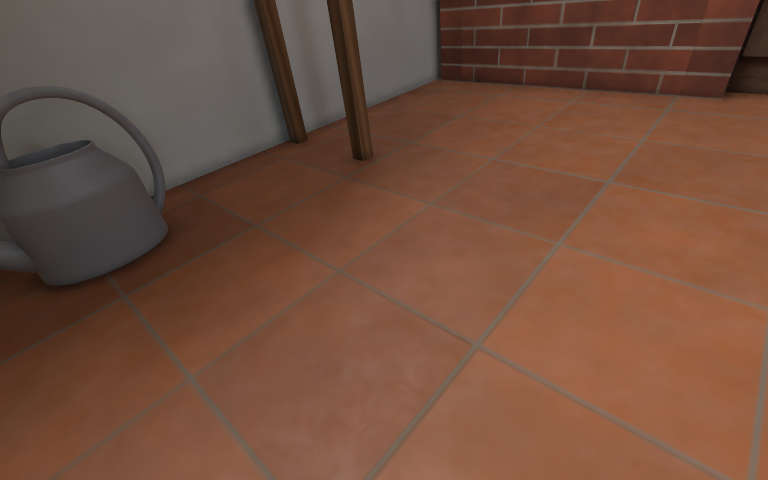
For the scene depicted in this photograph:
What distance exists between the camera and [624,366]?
0.407 m

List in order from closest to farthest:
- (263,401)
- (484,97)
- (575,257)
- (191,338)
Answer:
(263,401), (191,338), (575,257), (484,97)

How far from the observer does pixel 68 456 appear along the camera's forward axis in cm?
39.3

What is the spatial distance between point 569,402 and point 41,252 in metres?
0.797

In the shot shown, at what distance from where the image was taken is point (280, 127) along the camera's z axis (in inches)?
44.65

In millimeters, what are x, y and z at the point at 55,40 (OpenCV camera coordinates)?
(-633, -384, 718)

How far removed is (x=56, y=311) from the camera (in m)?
0.595

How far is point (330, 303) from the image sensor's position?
54.0 cm

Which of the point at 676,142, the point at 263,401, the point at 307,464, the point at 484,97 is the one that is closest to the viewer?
the point at 307,464

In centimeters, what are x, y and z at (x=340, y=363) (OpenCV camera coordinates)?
(-5.3, 15.0, 45.2)

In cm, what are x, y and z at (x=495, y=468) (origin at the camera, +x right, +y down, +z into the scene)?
(10.1, 20.8, 33.8)

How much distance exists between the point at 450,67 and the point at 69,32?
124.8cm

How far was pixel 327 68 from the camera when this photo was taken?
3.913 feet

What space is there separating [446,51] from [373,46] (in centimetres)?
37.7

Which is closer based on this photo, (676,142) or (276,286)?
(276,286)

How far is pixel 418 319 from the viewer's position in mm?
496

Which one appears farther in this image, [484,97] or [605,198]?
[484,97]

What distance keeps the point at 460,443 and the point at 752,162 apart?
0.834 metres

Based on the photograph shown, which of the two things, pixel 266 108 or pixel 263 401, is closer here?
pixel 263 401

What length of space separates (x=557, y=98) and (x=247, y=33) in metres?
0.957

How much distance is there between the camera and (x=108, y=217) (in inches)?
25.22

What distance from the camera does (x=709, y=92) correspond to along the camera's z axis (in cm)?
105.2

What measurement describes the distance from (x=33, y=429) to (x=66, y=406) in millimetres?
33
